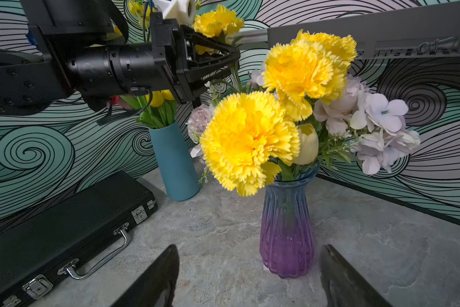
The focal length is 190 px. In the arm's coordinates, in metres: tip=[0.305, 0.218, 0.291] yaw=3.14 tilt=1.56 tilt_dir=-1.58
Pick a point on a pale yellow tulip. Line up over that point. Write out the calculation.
Pale yellow tulip: at (307, 143)
Where the gripper would land: below the image
Gap right in the image ~ 0.063 m
Gap up in the image ~ 0.113 m
Image right, in the arm's axes = (cos(yaw), sin(yaw)) = (cos(3.14), sin(3.14)) = (-1.000, 0.002)
Image up, in the arm's axes = (-sin(yaw), cos(yaw)) = (-0.002, -1.000)
Move = gap right * image right + gap up * image up = 0.063 * (-1.000, 0.002) + 0.113 * (-0.002, -1.000) = (-0.063, -0.113) m
New position = tip + move = (0.305, 0.218) + (-0.063, -0.113) = (0.242, 0.105) m
Distance to move = sqrt((-0.063)**2 + (-0.113)**2) = 0.129 m
Already lined up (within 0.02 m)? 0.129 >= 0.02, so no
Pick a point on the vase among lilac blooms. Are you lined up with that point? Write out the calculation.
Vase among lilac blooms: at (287, 226)
Where the gripper would land: below the image
Gap right in the image ~ 0.054 m
Gap up in the image ~ 0.156 m
Image right, in the arm's axes = (cos(yaw), sin(yaw)) = (cos(3.14), sin(3.14)) = (-1.000, 0.002)
Image up, in the arm's axes = (-sin(yaw), cos(yaw)) = (-0.002, -1.000)
Move = gap right * image right + gap up * image up = 0.054 * (-1.000, 0.002) + 0.156 * (-0.002, -1.000) = (-0.054, -0.156) m
New position = tip + move = (0.305, 0.218) + (-0.054, -0.156) = (0.251, 0.062) m
Distance to move = sqrt((-0.054)**2 + (-0.156)**2) = 0.165 m
Lined up (within 0.02 m)? 0.165 >= 0.02, so no
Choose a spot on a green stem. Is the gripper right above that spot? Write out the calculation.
Green stem: at (234, 71)
Where the gripper would land: below the image
Gap right in the image ~ -0.012 m
Gap up in the image ~ 0.224 m
Image right, in the arm's axes = (cos(yaw), sin(yaw)) = (cos(3.14), sin(3.14)) = (-1.000, 0.002)
Image up, in the arm's axes = (-sin(yaw), cos(yaw)) = (-0.002, -1.000)
Move = gap right * image right + gap up * image up = -0.012 * (-1.000, 0.002) + 0.224 * (-0.002, -1.000) = (0.012, -0.224) m
New position = tip + move = (0.305, 0.218) + (0.012, -0.224) = (0.317, -0.006) m
Distance to move = sqrt(0.012**2 + (-0.224)**2) = 0.224 m
Lined up (within 0.02 m)? 0.224 >= 0.02, so no
